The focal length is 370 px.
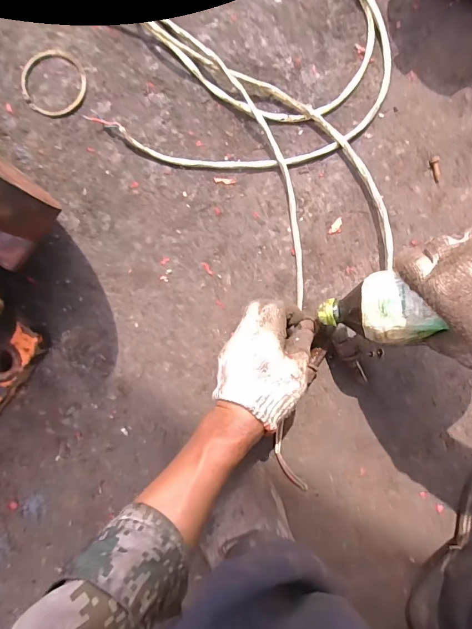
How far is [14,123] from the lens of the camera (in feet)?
1.542

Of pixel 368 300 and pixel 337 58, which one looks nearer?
pixel 368 300

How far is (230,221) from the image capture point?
476 millimetres

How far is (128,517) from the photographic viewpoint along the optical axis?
0.320 meters

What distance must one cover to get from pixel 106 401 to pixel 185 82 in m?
0.420

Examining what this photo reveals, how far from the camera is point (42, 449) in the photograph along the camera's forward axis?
477 mm

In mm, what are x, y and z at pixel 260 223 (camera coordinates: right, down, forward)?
(31, -116, 477)

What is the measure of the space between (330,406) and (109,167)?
1.365ft

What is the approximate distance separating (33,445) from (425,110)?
0.659 metres

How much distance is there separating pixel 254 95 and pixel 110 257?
0.277 meters

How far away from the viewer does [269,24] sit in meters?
0.470

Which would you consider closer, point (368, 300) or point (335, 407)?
point (368, 300)

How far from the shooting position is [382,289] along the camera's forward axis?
35.3 cm

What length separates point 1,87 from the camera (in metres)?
0.470

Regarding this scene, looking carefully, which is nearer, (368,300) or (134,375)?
(368,300)

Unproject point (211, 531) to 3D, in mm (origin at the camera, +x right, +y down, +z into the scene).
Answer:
(-29, 259, 443)

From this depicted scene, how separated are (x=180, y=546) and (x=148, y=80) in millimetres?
521

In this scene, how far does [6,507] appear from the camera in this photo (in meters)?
0.483

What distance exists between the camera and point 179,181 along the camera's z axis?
47.6 cm

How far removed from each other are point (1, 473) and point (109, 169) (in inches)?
16.36

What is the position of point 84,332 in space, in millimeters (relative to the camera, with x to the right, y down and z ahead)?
(-194, 23, 478)
